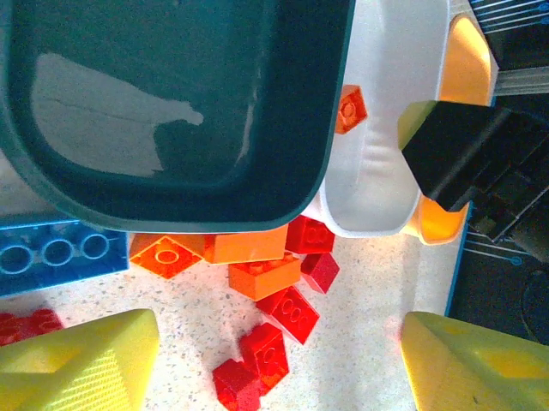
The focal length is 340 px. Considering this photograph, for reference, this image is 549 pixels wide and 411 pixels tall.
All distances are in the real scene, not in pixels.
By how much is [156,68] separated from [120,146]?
0.161ft

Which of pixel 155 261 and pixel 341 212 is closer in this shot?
pixel 155 261

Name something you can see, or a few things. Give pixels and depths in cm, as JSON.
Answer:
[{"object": "blue brick", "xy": [56, 253], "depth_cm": 15.5}]

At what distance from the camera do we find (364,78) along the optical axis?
1.099ft

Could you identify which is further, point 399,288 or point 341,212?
point 399,288

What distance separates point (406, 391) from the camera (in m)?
0.587

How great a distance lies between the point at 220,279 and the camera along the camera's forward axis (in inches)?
9.93

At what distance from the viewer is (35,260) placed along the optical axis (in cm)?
15.0

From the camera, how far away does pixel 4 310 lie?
0.160m

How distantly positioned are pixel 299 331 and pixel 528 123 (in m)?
0.226

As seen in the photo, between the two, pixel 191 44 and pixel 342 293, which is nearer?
pixel 191 44

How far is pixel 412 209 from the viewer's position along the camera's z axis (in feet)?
1.047

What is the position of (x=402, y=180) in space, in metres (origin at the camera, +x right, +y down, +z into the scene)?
(0.128, -0.025, 0.332)

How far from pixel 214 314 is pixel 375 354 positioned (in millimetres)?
315

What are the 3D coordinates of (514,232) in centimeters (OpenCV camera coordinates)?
(13.8, 1.6, 19.0)

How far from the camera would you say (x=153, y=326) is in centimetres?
9.2

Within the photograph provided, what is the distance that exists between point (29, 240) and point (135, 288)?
7.3cm

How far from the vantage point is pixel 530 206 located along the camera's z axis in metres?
0.165
